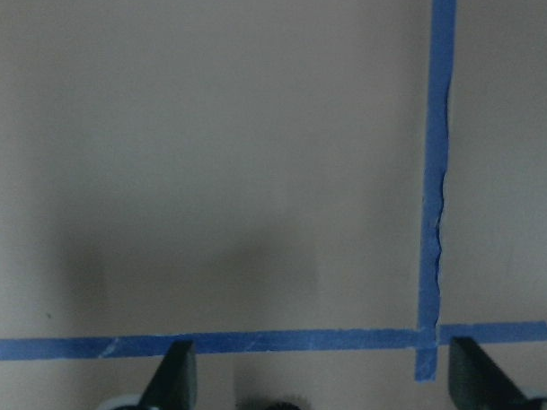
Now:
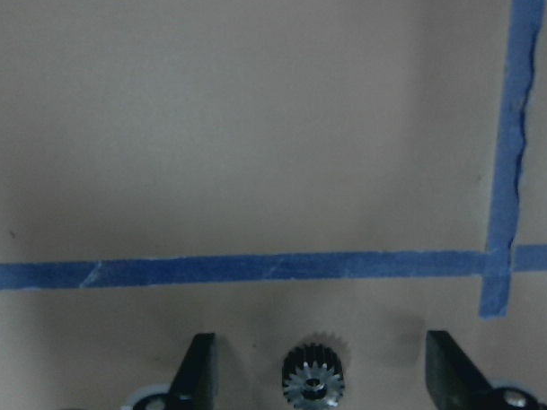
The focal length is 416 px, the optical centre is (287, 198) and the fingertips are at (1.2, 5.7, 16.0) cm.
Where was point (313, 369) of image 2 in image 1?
out of view
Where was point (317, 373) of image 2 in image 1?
out of view
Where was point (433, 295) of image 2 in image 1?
[378, 364]
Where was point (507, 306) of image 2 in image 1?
[435, 372]
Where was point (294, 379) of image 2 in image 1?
out of view
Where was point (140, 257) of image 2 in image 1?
[149, 334]
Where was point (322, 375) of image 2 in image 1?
out of view
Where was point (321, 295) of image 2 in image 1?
[290, 364]
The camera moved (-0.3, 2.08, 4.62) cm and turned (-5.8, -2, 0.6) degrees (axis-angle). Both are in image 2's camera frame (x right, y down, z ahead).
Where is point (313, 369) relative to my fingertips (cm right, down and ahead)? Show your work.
In image 1: out of view, so can't triangulate
Depth ≈ 14.7 cm
Right of the camera = (x − centre x) × depth ÷ focal length = (313 − 287) × 14.7 ÷ 416 = 0.9 cm
Down from the camera = (y − centre y) × depth ÷ focal length = (369 − 198) × 14.7 ÷ 416 = 6.0 cm
Offset = (right, down, depth) − fingertips = (0.9, 6.0, 14.7) − (1.2, 5.7, 16.0) = (-0.3, 0.3, -1.3) cm
Between the fingers? yes
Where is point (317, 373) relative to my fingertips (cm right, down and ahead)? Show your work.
In image 1: out of view, so can't triangulate
Depth ≈ 14.7 cm
Right of the camera = (x − centre x) × depth ÷ focal length = (317 − 287) × 14.7 ÷ 416 = 1.1 cm
Down from the camera = (y − centre y) × depth ÷ focal length = (373 − 198) × 14.7 ÷ 416 = 6.2 cm
Offset = (right, down, depth) − fingertips = (1.1, 6.2, 14.7) − (1.2, 5.7, 16.0) = (-0.1, 0.5, -1.3) cm
Between the fingers? yes
